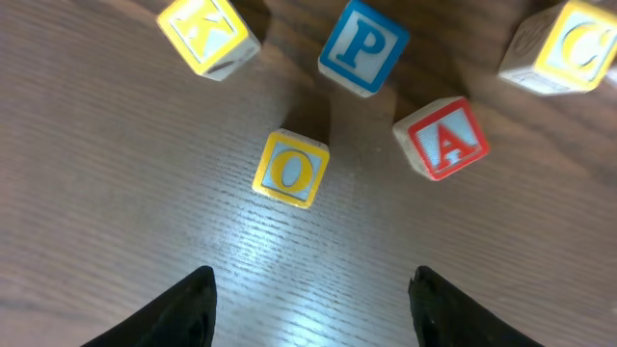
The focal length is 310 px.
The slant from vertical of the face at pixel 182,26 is 89 degrees.
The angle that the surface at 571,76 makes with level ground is 2 degrees.
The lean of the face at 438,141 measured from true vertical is 89 degrees.
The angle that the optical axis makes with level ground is 79 degrees.
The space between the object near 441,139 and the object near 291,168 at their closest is 3.5 centimeters.
